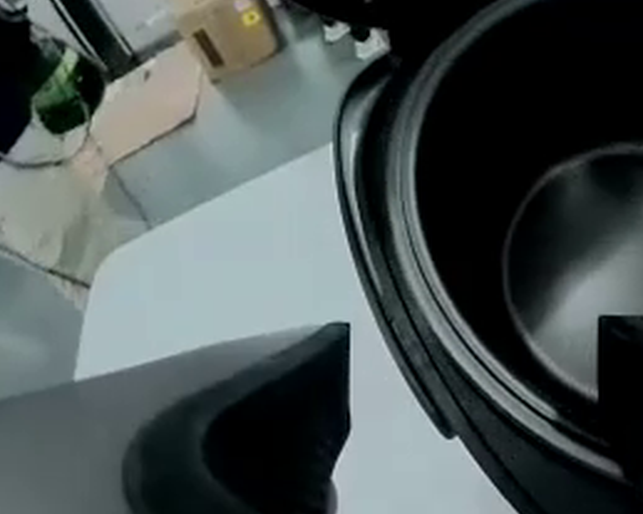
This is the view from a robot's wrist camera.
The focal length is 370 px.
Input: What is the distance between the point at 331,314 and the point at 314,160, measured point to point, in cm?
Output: Approximately 18.7 cm.
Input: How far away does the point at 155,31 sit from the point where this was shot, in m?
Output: Approximately 2.627 m.
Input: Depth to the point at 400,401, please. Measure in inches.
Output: Approximately 10.4 in.
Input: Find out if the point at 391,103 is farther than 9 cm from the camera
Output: Yes.
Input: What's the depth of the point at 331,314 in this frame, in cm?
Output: Approximately 34.3 cm.
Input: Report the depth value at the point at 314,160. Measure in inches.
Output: Approximately 17.3 in.
